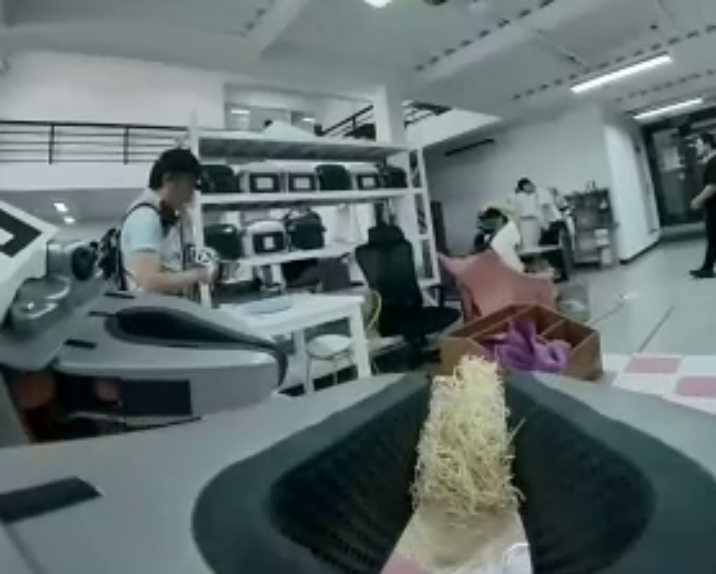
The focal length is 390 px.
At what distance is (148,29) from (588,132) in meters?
5.08

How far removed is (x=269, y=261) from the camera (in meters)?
2.73

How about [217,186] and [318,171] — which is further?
[318,171]

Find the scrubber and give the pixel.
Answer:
(470, 464)

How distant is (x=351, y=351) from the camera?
248.7 centimetres

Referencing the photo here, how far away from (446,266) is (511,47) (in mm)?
2300

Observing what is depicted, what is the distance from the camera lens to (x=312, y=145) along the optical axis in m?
3.28

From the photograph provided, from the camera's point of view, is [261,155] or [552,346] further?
[261,155]

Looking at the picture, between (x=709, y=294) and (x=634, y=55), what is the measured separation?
312.3cm

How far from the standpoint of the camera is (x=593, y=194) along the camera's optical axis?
4.45m

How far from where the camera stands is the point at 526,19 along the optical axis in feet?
8.81

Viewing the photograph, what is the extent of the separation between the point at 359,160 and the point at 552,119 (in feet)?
9.18

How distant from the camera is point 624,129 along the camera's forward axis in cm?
446.5

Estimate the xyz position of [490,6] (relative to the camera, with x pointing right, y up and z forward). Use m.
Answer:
(0.923, 2.127, 2.326)

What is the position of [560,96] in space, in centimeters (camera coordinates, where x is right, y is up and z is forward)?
(258.3, 244.5, 415.9)

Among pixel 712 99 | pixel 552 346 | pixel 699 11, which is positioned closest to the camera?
pixel 552 346

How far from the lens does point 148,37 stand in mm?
2714

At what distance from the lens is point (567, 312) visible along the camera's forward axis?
10.141 feet
